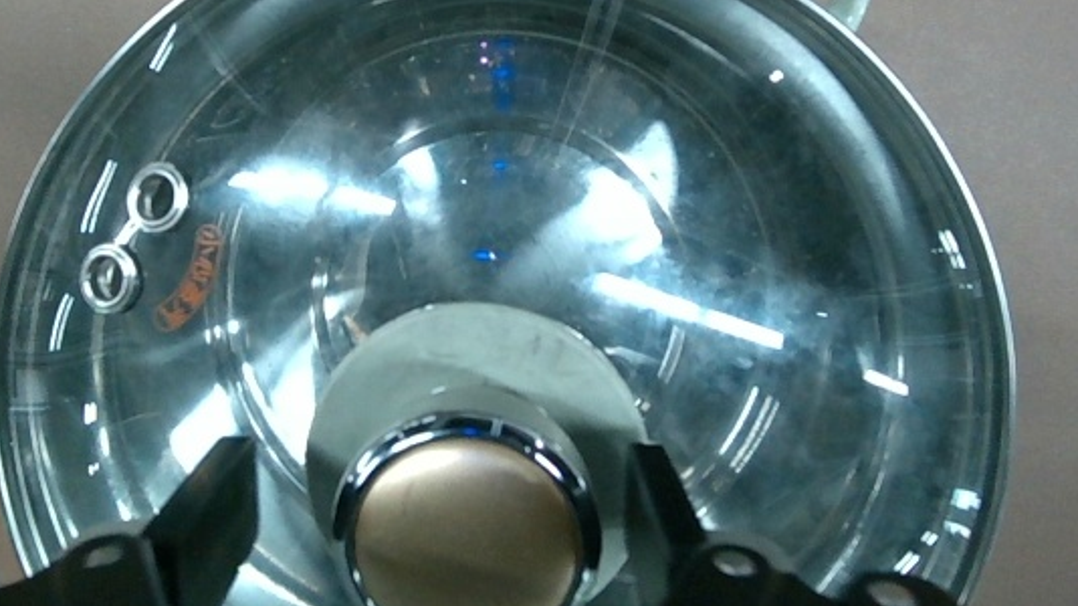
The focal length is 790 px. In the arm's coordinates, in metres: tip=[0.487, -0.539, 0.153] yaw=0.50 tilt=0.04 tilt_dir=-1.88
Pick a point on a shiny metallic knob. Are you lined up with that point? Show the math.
Shiny metallic knob: at (469, 556)
Spot straight below the gripper: (441, 496)
Error right in the picture ≈ 0.008 m
Error up in the picture ≈ 0.007 m, after correcting for the viewing angle (in raw pixels, the point is below the landing spot)
Picture right, in the arm's axes = (cos(yaw), sin(yaw)) = (cos(0.50), sin(0.50)) = (0.878, 0.479)
Picture up, in the arm's axes = (-sin(yaw), cos(yaw)) = (-0.479, 0.878)
Move = error right · picture right + error up · picture up = 0.008 · (0.878, 0.479) + 0.007 · (-0.479, 0.878) = (0.004, 0.010) m
New position = tip + move = (0.487, -0.539) + (0.004, 0.010) = (0.491, -0.529) m
Distance to move = √(0.004² + 0.010²) = 0.011 m
Lined up (within 0.02 m)? 0.011 < 0.02, so yes
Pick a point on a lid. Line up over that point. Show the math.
Lid: at (804, 318)
Spot straight below the gripper: (441, 496)
Error right in the picture ≈ 0.090 m
Error up in the picture ≈ 0.026 m
Picture right, in the arm's axes = (cos(yaw), sin(yaw)) = (cos(0.50), sin(0.50)) = (0.878, 0.479)
Picture up, in the arm's axes = (-sin(yaw), cos(yaw)) = (-0.479, 0.878)
Move = error right · picture right + error up · picture up = 0.090 · (0.878, 0.479) + 0.026 · (-0.479, 0.878) = (0.067, 0.066) m
New position = tip + move = (0.487, -0.539) + (0.067, 0.066) = (0.554, -0.473) m
Distance to move = √(0.067² + 0.066²) = 0.094 m
Lined up to begin with (within 0.02 m)? 0.094 ≥ 0.02, so no
